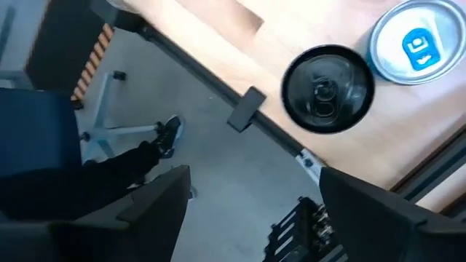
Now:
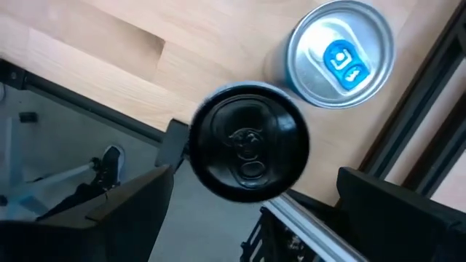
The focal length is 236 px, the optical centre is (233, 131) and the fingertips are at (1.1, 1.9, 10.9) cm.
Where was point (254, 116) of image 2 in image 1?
[335, 72]
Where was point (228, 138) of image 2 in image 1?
[313, 81]
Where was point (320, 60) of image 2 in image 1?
[398, 42]
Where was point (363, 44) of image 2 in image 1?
[441, 34]
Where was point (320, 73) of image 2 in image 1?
[396, 54]
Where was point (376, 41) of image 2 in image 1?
[454, 32]
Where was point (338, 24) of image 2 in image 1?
[421, 16]
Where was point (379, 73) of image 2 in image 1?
[451, 60]
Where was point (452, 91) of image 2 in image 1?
out of view
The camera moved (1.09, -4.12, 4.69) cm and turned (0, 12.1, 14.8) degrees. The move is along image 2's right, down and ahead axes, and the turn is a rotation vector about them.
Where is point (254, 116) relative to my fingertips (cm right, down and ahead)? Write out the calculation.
Match in image 1: (335, 72)
Lens distortion: small
Corrected for the turn = (335, 72) rotated by (0, -12.1, -14.8) degrees = (264, 59)
Disparity in y = 59 − 116 = -57 px
Pixels from centre = 59 − 131 = -72 px
Depth = (focal length × move down − pixels from centre × move ahead) ÷ disparity = (236 × (-4.12) − (-72) × 4.69) ÷ (-57) = (-972.32 − (-337.68)) ÷ (-57) = -634.64 ÷ (-57) = 11.1 cm
Right of the camera = (x − centre x) × depth ÷ focal length = (254 − 233) × 11.1 ÷ 236 = 1.0 cm
Down from the camera = (y − centre y) × depth ÷ focal length = (116 − 131) × 11.1 ÷ 236 = -0.7 cm
Offset = (right, down, depth) − fingertips = (1.0, -0.7, 11.1) − (1.1, 1.9, 10.9) = (-0.1, -2.6, 0.2) cm
Is that point where the fingertips would close? no
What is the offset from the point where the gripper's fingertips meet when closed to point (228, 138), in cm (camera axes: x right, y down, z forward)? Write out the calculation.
Match in image 1: (313, 81)
Lens distortion: small
Corrected for the turn = (313, 81) rotated by (0, -12.1, -14.8) degrees = (246, 71)
Disparity in y = 71 − 138 = -67 px
Pixels from centre = 71 − 131 = -60 px
Depth = (focal length × move down − pixels from centre × move ahead) ÷ disparity = (236 × (-4.12) − (-60) × 4.69) ÷ (-67) = (-972.32 − (-281.4)) ÷ (-67) = -690.92 ÷ (-67) = 10.3 cm
Right of the camera = (x − centre x) × depth ÷ focal length = (228 − 233) × 10.3 ÷ 236 = -0.2 cm
Down from the camera = (y − centre y) × depth ÷ focal length = (138 − 131) × 10.3 ÷ 236 = 0.3 cm
Offset = (right, down, depth) − fingertips = (-0.2, 0.3, 10.3) − (1.1, 1.9, 10.9) = (-1.3, -1.6, -0.6) cm
Is that point where the fingertips would close? maybe
